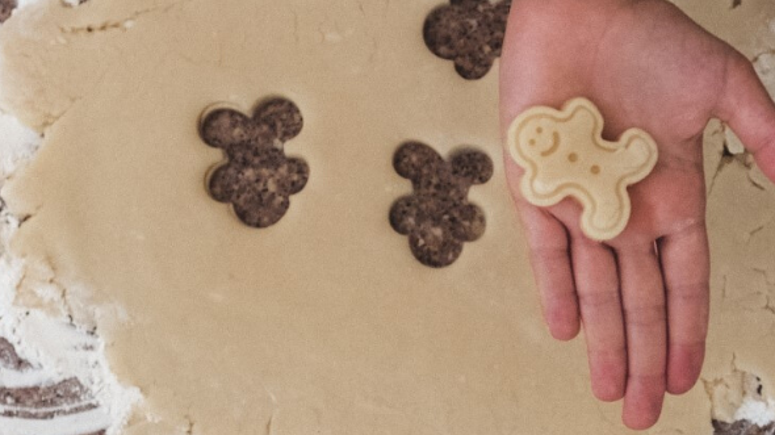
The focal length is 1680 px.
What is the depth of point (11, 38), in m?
0.77
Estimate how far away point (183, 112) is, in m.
0.75
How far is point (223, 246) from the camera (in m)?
0.74
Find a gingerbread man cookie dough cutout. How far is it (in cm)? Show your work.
Location: (581, 163)
Edges: (514, 121), (629, 195)
Size in pixels = √((629 - 514)² + (195 - 121)²) = 137 px
Actual size ≈ 5.3 cm
Distance from the camera = focal length × actual size / size in pixels = 1680 × 5.3 / 137 = 65.0 cm
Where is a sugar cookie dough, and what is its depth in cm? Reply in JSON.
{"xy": [334, 267], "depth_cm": 72.9}
